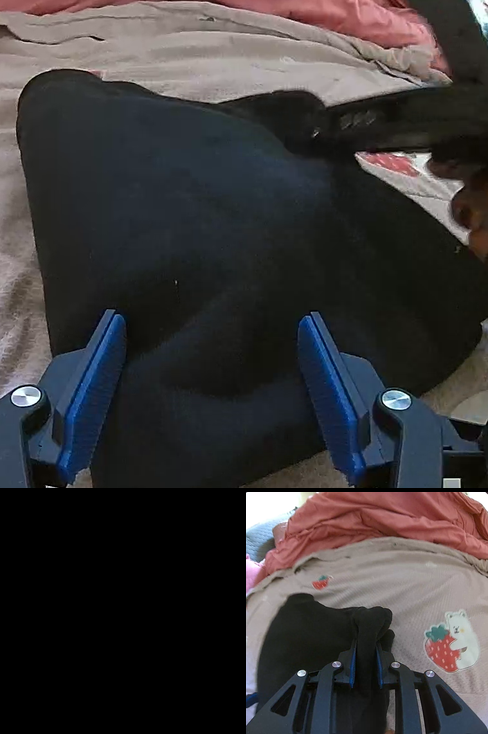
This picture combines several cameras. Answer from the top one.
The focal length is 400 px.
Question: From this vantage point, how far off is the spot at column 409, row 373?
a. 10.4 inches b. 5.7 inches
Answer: b

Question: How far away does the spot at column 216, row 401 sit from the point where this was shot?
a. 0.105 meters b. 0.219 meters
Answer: a

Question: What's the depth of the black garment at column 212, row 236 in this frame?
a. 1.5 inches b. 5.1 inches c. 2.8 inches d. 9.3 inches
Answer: b

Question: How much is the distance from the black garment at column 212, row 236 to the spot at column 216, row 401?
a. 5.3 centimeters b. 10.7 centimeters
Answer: a

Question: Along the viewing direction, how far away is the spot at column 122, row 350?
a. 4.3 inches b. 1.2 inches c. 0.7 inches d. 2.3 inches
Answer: a

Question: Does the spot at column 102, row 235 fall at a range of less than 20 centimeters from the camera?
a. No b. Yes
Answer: b

